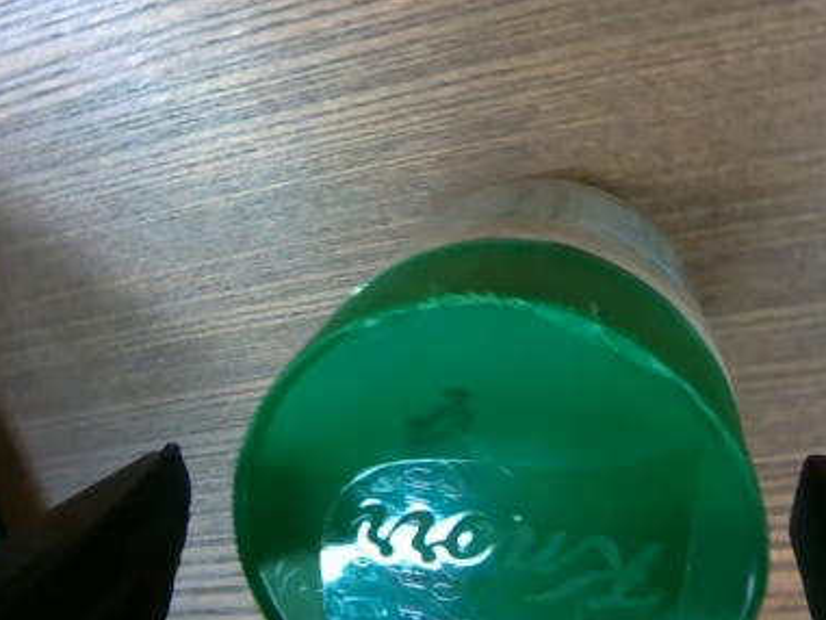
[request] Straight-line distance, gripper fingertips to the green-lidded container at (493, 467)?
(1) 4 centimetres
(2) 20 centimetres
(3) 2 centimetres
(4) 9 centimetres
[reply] (3)
